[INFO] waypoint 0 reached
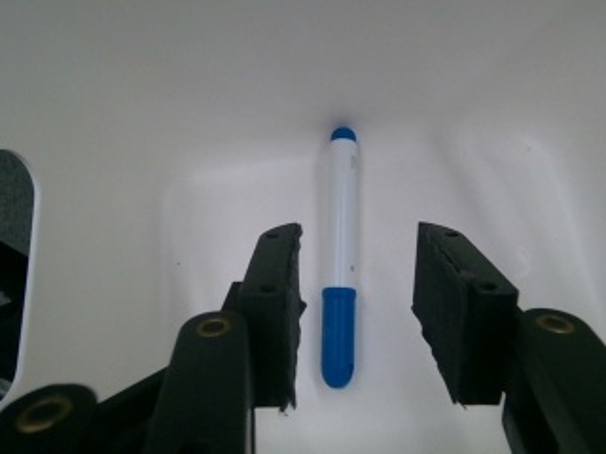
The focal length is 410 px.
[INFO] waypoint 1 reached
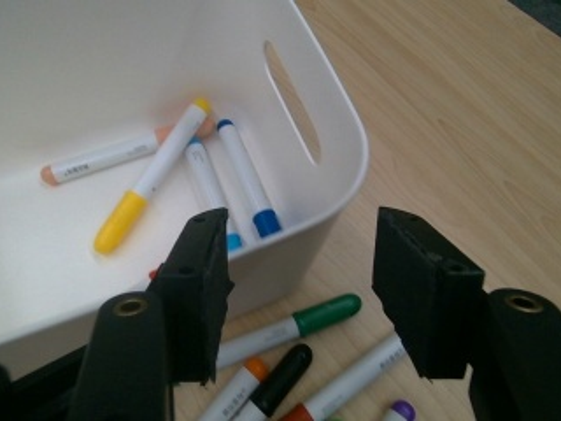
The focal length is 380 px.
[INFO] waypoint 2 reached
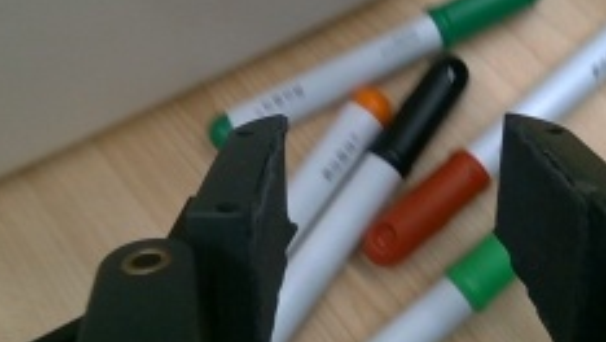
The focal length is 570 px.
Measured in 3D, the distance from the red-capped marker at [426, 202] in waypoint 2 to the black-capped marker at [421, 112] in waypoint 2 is 3.1 cm.
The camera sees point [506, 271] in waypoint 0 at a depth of 20.6 cm.
